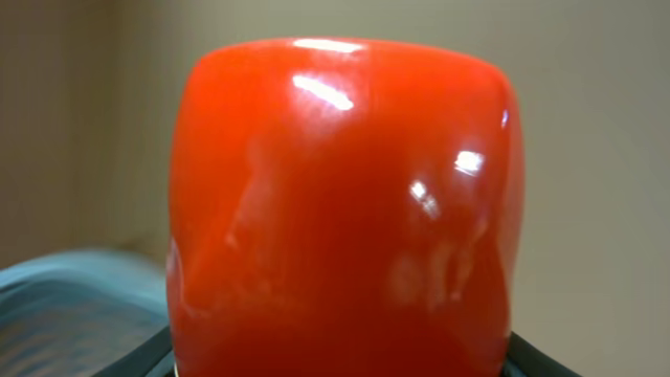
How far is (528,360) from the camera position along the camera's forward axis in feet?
0.189
